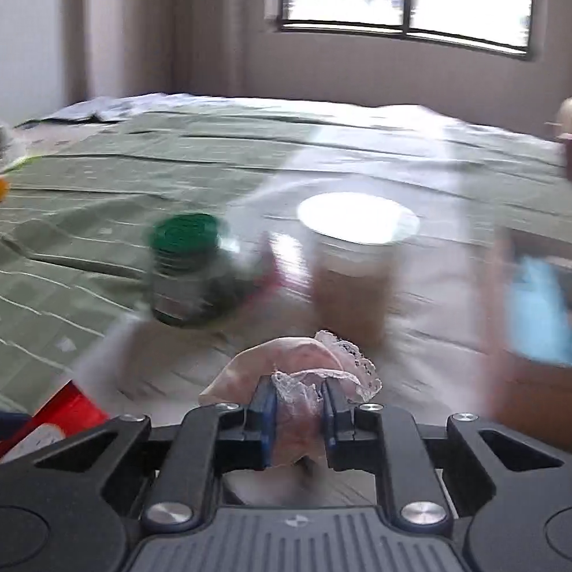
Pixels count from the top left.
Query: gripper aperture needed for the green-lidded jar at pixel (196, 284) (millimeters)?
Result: About 66 millimeters across.
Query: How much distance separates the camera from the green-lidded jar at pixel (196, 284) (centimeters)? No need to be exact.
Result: Around 32 centimeters.
